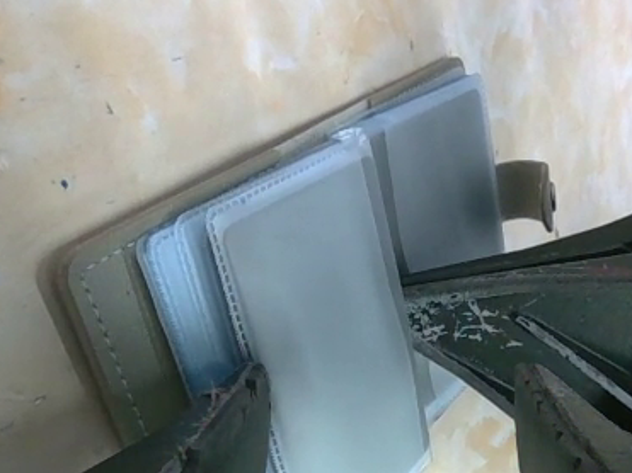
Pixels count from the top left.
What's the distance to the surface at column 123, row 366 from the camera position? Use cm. 13.5 centimetres
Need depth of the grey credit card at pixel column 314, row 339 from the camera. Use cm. 16.8 centimetres
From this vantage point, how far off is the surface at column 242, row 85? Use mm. 165 millimetres
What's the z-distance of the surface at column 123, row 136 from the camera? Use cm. 14.0 centimetres
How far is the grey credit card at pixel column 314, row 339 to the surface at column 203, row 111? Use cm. 5.5 centimetres
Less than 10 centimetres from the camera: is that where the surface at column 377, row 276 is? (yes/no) no
